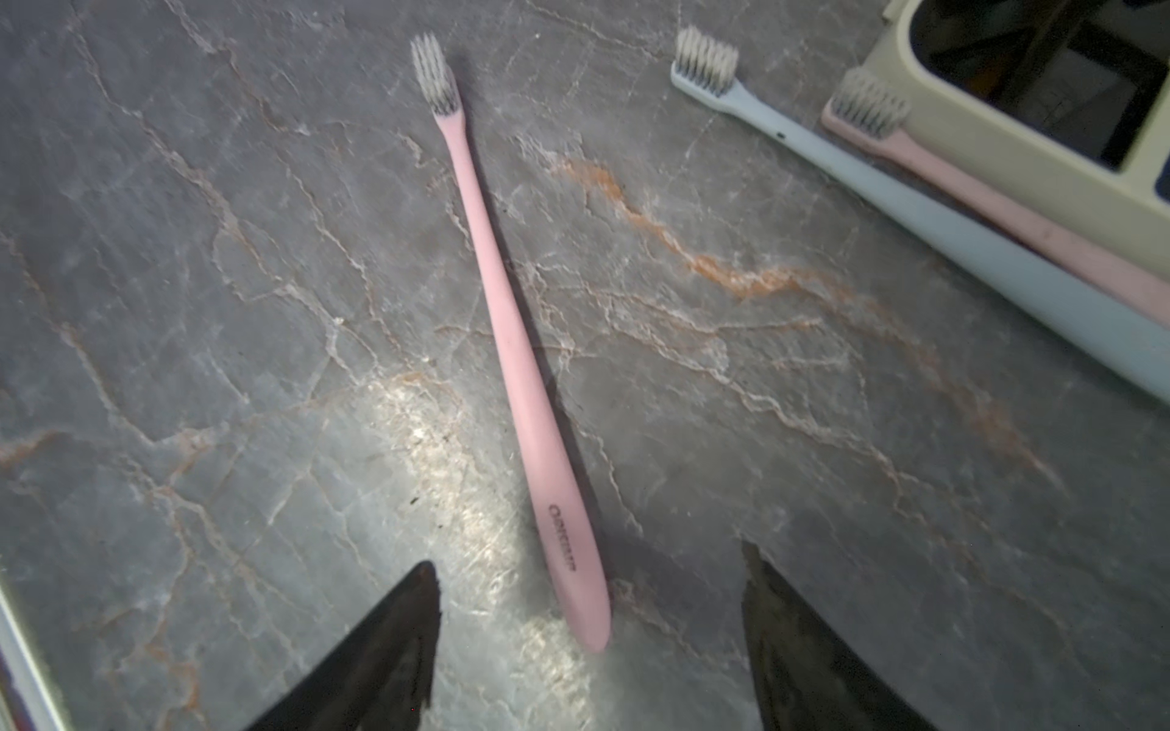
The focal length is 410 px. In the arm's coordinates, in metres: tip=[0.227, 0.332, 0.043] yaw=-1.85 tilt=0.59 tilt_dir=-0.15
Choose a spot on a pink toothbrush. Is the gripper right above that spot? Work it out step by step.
Pink toothbrush: at (506, 329)
Where the gripper would land: (598, 546)
Error right in the picture ≈ -0.029 m
Error up in the picture ≈ 0.062 m
Picture right, in the arm's axes = (cos(yaw), sin(yaw)) = (cos(-1.85), sin(-1.85)) = (-0.276, -0.961)
Picture up, in the arm's axes = (-sin(yaw), cos(yaw)) = (0.961, -0.276)
Move = error right · picture right + error up · picture up = -0.029 · (-0.276, -0.961) + 0.062 · (0.961, -0.276) = (0.068, 0.011) m
New position = tip + move = (0.227, 0.332) + (0.068, 0.011) = (0.295, 0.343) m
Length of the move = √(0.068² + 0.011²) = 0.069 m
Lined up (within 0.02 m)? 0.069 ≥ 0.02, so no
